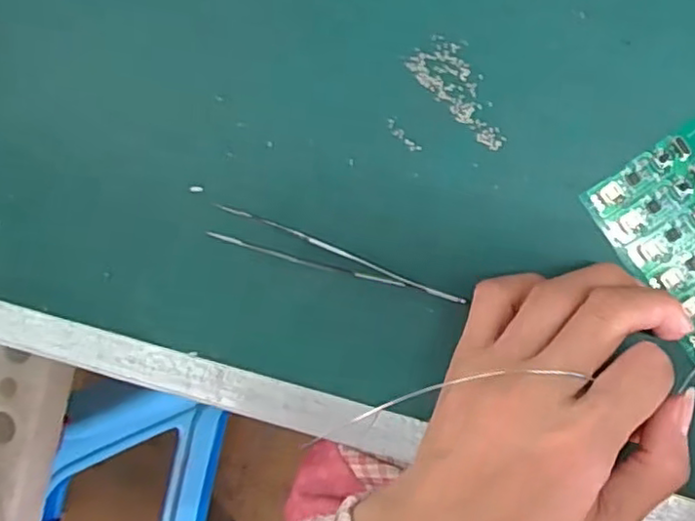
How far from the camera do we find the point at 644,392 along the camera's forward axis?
0.212 m

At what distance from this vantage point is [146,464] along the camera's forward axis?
48.04 inches

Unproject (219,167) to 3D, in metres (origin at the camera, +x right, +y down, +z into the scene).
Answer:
(-0.056, -0.043, 0.306)

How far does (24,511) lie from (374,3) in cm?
51.1

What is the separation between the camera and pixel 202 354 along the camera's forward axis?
310mm

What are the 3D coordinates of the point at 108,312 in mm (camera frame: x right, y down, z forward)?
(-109, 24, 326)

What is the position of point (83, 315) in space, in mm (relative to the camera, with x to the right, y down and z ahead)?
(-122, 26, 330)

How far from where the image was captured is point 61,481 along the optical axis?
714mm

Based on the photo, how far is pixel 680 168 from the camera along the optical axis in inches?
9.82

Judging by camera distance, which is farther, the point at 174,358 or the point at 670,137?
the point at 174,358

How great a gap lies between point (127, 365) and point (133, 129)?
10.9 centimetres

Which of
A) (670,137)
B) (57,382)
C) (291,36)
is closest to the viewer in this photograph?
(670,137)

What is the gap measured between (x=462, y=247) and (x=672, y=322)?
90mm

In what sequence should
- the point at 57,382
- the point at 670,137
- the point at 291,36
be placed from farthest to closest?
the point at 57,382
the point at 291,36
the point at 670,137

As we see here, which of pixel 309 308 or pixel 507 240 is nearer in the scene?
pixel 507 240

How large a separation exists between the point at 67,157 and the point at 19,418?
331 millimetres

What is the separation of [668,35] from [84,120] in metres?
0.263

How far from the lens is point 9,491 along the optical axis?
0.571 m

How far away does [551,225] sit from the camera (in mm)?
265

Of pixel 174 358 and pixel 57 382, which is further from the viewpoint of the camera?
pixel 57 382

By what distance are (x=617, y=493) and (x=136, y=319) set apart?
0.731 feet

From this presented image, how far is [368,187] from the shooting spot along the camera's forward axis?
0.287 meters

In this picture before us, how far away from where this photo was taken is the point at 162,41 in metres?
0.309
